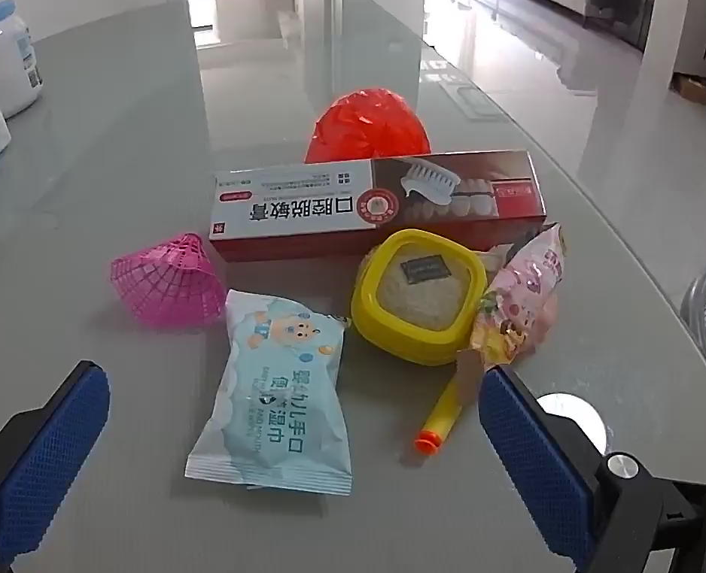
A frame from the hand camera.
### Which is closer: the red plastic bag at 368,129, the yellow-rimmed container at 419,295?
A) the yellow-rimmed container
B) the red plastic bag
A) the yellow-rimmed container

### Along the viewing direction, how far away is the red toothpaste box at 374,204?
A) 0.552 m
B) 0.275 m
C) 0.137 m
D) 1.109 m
B) 0.275 m

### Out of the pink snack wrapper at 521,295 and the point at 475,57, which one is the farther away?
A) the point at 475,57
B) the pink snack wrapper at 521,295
A) the point at 475,57

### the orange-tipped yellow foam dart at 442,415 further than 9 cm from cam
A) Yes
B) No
A) Yes

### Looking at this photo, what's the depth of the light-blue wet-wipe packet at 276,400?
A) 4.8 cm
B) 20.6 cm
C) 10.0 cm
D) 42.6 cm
B) 20.6 cm

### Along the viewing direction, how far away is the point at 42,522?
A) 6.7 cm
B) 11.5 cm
A) 6.7 cm

